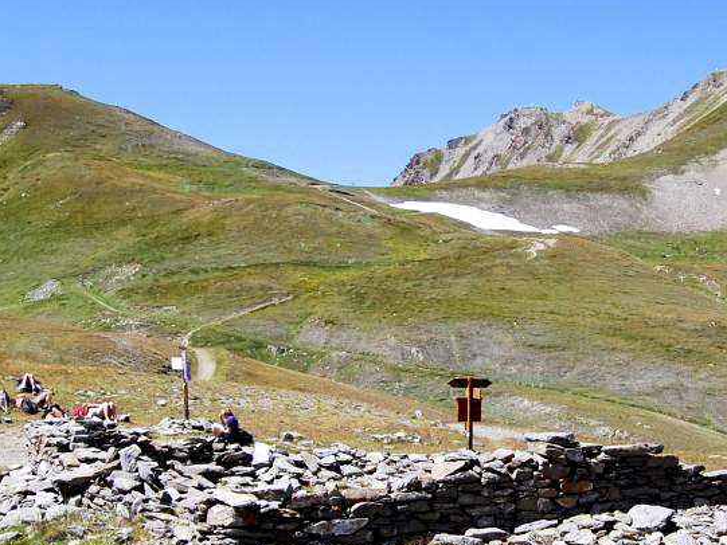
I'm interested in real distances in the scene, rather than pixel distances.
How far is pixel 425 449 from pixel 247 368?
34.4 metres

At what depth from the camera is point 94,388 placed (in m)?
48.9

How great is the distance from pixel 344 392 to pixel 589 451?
37.9 metres

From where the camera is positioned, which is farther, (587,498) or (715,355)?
(715,355)

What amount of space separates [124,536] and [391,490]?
19.0 feet

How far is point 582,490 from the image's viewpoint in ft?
78.0

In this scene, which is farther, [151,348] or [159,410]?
[151,348]

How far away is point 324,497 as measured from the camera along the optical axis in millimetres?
20664

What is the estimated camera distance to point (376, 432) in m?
40.3

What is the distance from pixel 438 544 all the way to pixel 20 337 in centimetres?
5777

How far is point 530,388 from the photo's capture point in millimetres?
69830

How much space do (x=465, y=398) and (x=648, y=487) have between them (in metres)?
6.65

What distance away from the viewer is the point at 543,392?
2675 inches

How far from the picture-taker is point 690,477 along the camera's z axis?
83.1 ft

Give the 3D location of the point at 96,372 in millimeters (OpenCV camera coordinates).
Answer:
(-14516, 5630, 54665)

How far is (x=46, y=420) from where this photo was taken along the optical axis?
1317 inches

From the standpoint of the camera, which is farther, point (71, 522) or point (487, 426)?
point (487, 426)

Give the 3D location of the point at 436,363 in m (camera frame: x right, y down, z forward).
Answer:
(6.21, 7.66, 78.30)

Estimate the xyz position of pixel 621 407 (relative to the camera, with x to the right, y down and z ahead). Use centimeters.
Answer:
(1828, 963, 6441)

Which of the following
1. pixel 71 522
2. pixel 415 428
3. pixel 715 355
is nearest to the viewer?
pixel 71 522

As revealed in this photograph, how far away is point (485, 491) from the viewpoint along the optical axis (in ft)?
74.5

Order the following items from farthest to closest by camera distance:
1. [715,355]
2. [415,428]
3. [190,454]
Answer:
[715,355] → [415,428] → [190,454]

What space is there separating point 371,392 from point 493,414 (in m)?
8.69
